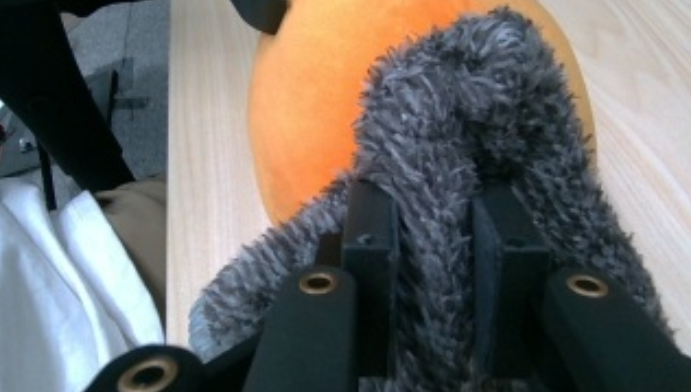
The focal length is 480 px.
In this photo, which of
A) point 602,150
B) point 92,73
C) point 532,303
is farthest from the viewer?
point 92,73

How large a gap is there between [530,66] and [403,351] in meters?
0.053

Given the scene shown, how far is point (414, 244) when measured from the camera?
0.084 metres

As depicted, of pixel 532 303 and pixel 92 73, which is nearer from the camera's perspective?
pixel 532 303

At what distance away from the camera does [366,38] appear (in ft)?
0.400

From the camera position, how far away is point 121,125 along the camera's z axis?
1.344 meters

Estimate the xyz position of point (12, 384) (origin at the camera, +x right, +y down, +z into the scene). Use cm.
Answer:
(-16.6, 9.3, 25.3)

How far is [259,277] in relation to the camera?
0.299 ft

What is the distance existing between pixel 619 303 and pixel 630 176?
0.541ft

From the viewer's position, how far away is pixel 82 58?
1564 millimetres

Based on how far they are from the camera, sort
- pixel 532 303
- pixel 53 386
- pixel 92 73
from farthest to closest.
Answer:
1. pixel 92 73
2. pixel 53 386
3. pixel 532 303

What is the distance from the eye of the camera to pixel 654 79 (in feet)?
0.732

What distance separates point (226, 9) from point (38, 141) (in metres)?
0.280

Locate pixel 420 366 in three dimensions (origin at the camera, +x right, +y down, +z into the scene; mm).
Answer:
(13, 29, 81)

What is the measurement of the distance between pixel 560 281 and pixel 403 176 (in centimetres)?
3.2

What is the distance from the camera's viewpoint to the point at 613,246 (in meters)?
0.090

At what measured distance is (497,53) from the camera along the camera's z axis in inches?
3.15

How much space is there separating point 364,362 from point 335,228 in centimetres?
2.6

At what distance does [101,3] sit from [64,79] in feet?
3.565

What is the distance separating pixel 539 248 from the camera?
0.226 feet

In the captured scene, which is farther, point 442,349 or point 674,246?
point 674,246

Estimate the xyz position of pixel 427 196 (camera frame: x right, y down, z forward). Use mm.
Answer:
(15, 0, 85)
